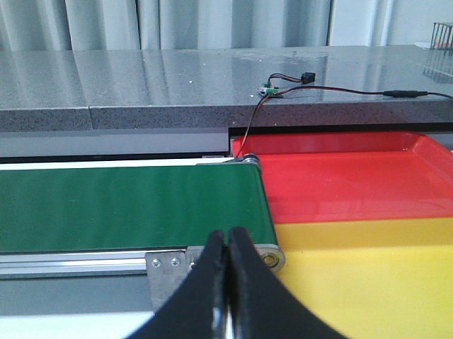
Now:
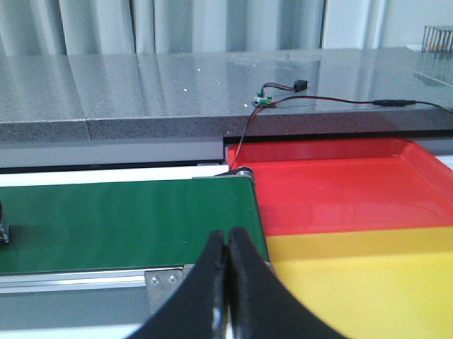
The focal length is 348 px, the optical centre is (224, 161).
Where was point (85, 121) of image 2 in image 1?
[88, 108]
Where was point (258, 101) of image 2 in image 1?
[265, 91]
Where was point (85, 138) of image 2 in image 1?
[87, 126]
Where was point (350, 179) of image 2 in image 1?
[359, 171]
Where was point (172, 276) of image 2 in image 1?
[174, 258]
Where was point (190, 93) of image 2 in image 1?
[195, 85]
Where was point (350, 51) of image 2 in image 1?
[358, 48]
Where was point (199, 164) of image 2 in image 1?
[203, 156]
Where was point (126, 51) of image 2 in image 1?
[131, 47]
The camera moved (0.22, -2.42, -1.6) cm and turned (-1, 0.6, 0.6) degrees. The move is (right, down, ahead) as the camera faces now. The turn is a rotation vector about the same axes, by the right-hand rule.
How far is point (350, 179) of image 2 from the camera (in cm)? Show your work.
Match in image 1: (359, 171)
Lens distortion: small
Without the rotation = (359, 171) rotated by (1, -0.6, -0.6) degrees = (355, 164)
Shift in y = 164 - 179 = -15 px
Pixels from centre = 164 - 161 = 3 px
Depth = (focal length * move down - pixels from centre * move ahead) / shift = (348 * (-2.42) - 3 * (-1.6)) / (-15) = (-842.16 - (-4.8)) / (-15) = -837.36 / (-15) = 55.8 cm
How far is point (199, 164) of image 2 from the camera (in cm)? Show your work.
Match in image 1: (203, 156)
Lens distortion: small
Without the rotation = (203, 156) rotated by (1, -0.6, -0.6) degrees = (199, 150)
Shift in y = 150 - 164 = -14 px
Pixels from centre = 150 - 161 = -11 px
Depth = (focal length * move down - pixels from centre * move ahead) / shift = (348 * (-2.42) - (-11) * (-1.6)) / (-14) = (-842.16 - 17.6) / (-14) = -859.76 / (-14) = 61.4 cm
